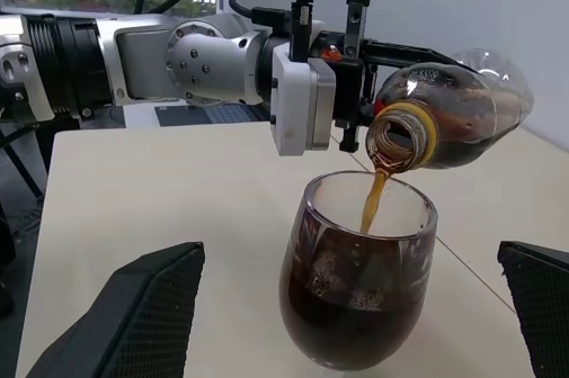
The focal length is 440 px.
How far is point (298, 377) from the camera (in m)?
0.320
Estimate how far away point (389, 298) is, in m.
0.190
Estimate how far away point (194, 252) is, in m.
0.096
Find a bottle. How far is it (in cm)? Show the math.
Location: (433, 111)
Edge pixels: (434, 63), (460, 165)
Span in pixels = √((460 − 434)² + (165 − 63)²) = 105 px
Actual span ≈ 5.4 cm
Distance from the camera = focal length × actual span / span in pixels = 440 × 5.4 / 105 = 22.6 cm
